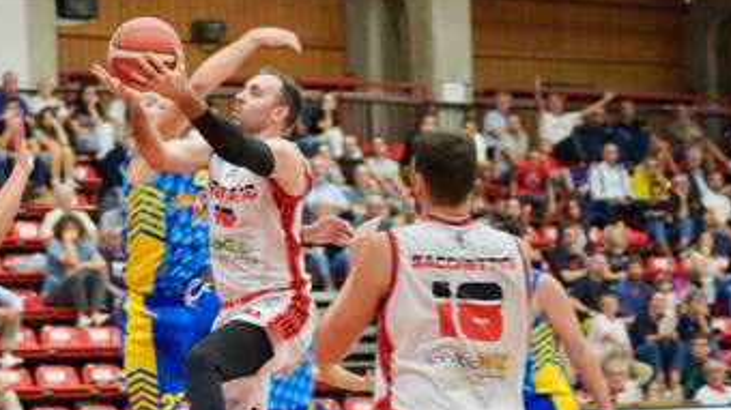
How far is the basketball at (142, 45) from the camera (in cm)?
760.2
